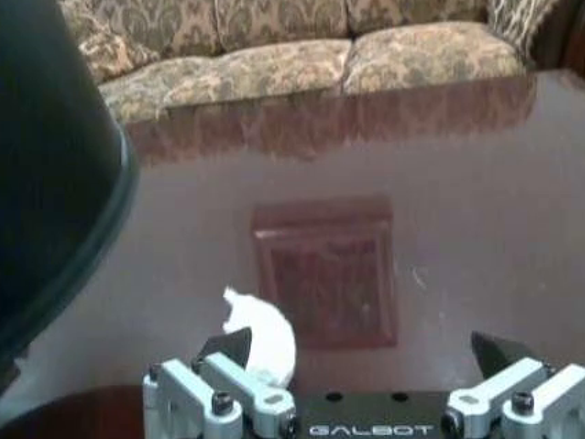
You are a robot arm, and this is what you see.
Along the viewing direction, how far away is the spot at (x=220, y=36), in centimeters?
186.6 cm
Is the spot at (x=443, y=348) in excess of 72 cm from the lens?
nope
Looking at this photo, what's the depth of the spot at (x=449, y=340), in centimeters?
35.4 cm
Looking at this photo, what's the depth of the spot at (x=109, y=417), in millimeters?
363 mm
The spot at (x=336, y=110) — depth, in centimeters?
84.8 cm
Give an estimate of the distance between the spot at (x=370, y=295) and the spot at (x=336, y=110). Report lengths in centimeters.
48.2 cm
